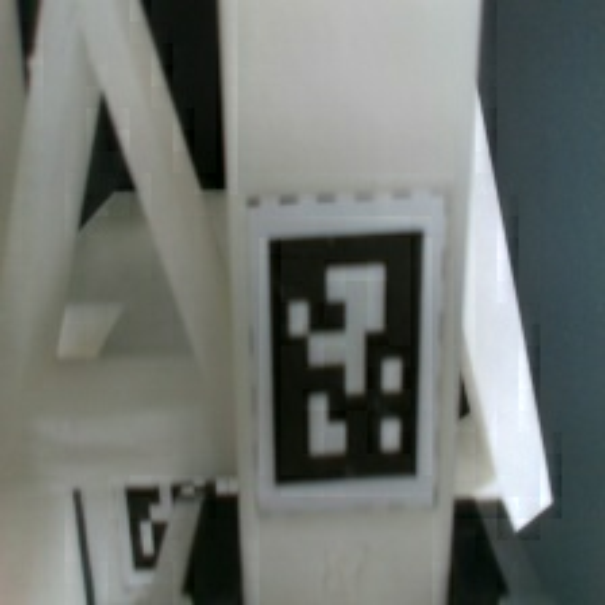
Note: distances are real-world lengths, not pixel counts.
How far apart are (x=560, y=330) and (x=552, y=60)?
69 millimetres

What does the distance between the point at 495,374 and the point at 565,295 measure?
0.05 metres

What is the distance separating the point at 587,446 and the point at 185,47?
0.21 m

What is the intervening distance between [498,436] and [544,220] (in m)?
0.06

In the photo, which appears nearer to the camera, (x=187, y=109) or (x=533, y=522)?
(x=187, y=109)

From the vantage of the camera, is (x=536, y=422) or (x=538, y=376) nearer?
(x=536, y=422)

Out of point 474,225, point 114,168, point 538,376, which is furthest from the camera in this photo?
point 538,376

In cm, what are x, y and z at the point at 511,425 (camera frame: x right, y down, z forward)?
(8.2, 2.9, 17.2)

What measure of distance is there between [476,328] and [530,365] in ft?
0.18

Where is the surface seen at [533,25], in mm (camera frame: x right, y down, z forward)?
(89, -60, 168)

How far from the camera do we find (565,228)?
18.6 cm

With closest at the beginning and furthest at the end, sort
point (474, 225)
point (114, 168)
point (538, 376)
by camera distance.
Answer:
point (474, 225), point (114, 168), point (538, 376)

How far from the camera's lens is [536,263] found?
18.9 cm

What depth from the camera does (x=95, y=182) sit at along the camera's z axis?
17.6 centimetres

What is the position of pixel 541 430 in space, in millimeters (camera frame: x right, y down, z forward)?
(113, 36, 206)

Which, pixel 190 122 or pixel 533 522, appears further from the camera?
pixel 533 522

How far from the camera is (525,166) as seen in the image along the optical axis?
0.590ft

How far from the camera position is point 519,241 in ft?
0.61

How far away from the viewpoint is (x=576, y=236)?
187mm

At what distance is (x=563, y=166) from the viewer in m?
0.18

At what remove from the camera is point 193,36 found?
6.56 inches

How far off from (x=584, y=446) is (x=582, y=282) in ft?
0.16

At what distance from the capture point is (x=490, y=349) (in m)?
0.17
